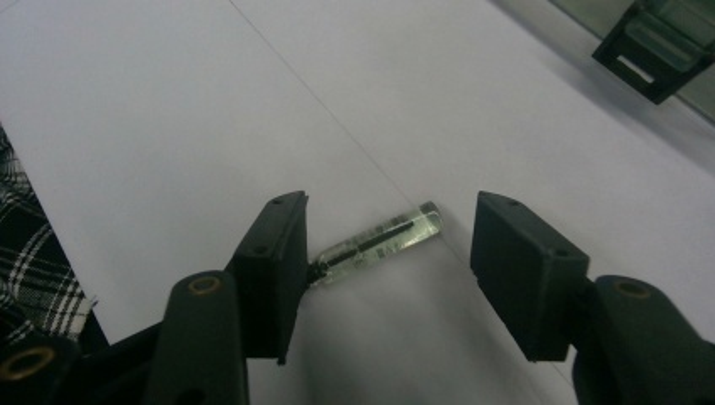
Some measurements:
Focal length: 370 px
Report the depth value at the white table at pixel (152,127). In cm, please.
14.4cm
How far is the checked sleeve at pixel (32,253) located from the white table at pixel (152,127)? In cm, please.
11.9cm
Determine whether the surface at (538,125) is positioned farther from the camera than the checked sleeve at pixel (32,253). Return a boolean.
false
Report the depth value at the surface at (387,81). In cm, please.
13.8cm
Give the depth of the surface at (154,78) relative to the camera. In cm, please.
15.1cm
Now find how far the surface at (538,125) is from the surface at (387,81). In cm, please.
5.6cm
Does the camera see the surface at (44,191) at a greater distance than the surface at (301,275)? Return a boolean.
true
